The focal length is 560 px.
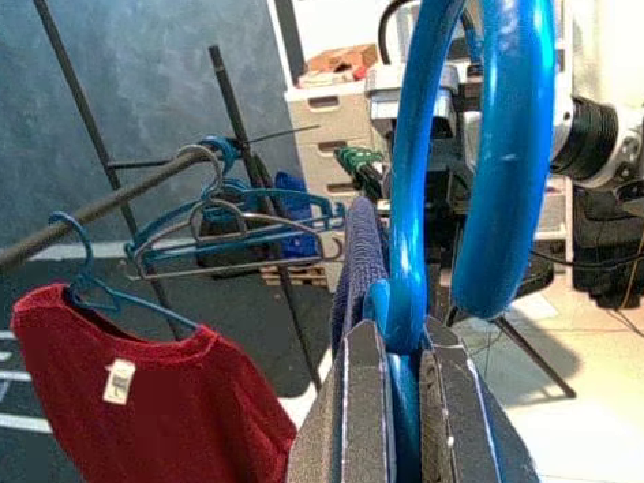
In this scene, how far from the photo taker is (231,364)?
563mm

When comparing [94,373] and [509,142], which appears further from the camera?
[94,373]

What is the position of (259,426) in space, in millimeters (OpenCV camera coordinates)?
(-65, 196, 581)

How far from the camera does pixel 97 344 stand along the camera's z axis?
0.573 metres

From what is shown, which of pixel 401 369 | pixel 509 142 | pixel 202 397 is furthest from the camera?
pixel 202 397

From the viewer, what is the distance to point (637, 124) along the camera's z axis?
1.266 ft

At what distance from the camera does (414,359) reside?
0.090 meters

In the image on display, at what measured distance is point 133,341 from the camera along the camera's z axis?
57.4cm

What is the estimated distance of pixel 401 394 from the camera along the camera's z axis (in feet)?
0.276

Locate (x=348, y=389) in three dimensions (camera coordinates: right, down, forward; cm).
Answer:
(0.4, 2.1, 7.8)

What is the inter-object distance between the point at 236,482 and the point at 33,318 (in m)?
0.277

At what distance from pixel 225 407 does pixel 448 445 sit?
543mm

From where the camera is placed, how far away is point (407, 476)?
0.246ft

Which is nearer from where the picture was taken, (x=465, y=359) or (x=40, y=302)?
(x=465, y=359)

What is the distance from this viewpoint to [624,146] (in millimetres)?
387

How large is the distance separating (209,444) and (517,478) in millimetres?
564

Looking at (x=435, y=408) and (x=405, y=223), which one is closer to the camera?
(x=435, y=408)

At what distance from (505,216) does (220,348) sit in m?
0.518

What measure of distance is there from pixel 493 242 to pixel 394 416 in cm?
3.1

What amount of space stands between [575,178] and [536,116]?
1.267ft

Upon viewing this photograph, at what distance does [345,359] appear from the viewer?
0.276 ft

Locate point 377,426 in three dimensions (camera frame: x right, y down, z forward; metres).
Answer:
(0.007, 0.024, 0.072)

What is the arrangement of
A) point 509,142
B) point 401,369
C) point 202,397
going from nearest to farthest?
1. point 509,142
2. point 401,369
3. point 202,397
